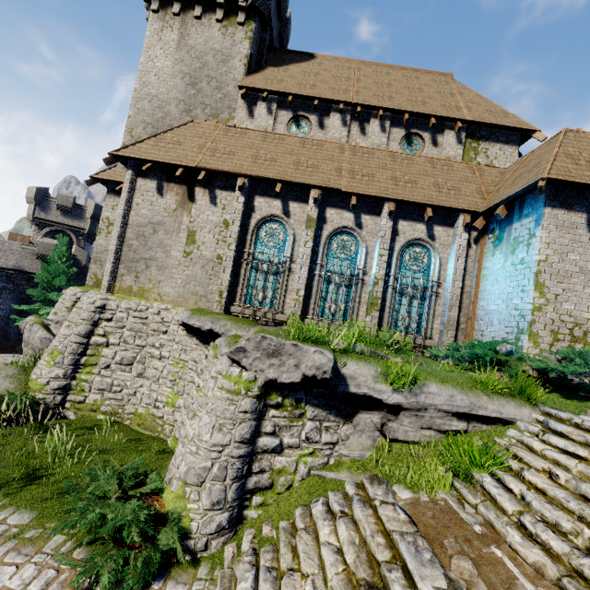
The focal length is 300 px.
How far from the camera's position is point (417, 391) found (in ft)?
22.3

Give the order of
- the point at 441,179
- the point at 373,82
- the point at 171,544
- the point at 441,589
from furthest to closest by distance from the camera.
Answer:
1. the point at 373,82
2. the point at 441,179
3. the point at 171,544
4. the point at 441,589

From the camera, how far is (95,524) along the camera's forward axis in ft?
16.9

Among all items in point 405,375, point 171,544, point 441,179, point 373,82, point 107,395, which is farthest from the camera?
point 373,82

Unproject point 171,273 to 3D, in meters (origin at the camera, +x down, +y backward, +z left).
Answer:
(-0.89, -12.16, 5.07)

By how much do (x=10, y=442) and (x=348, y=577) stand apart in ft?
30.7

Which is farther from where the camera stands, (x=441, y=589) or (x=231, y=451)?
(x=231, y=451)

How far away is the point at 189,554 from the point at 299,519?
212cm

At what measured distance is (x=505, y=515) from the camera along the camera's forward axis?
16.1ft

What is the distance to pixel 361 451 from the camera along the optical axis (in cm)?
705

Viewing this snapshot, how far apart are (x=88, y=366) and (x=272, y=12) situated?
2114cm

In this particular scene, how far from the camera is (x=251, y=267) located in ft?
40.0

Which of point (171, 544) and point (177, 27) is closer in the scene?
point (171, 544)

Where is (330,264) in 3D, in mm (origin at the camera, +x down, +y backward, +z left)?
(-1240, -11844, -1425)

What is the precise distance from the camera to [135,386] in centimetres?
1093

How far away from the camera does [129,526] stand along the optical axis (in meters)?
5.12

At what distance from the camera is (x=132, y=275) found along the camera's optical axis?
1218 centimetres

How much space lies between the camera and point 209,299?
12062 millimetres

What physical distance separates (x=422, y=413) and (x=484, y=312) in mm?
6345

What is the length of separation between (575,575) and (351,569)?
2875 millimetres

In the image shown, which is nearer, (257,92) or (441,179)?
(441,179)

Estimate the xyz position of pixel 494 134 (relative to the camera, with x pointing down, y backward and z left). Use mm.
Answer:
(-8410, -15422, -10434)

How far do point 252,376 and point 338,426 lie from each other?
2547 millimetres
